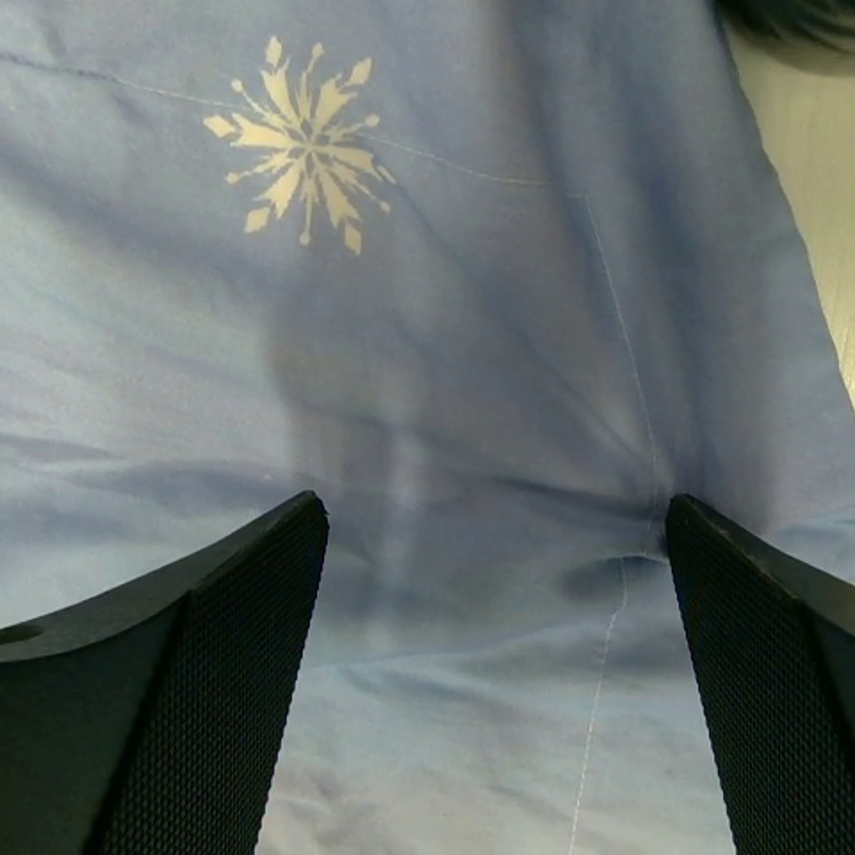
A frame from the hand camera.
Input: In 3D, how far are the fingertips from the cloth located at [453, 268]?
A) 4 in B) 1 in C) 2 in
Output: C
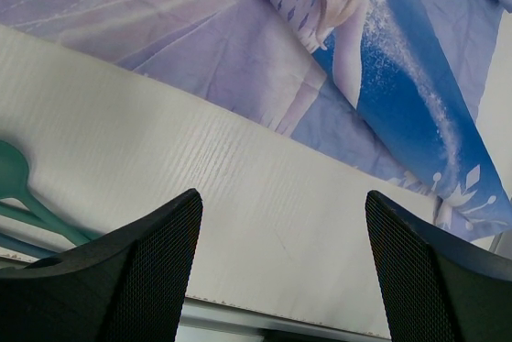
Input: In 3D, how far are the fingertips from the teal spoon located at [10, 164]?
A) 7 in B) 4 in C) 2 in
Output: A
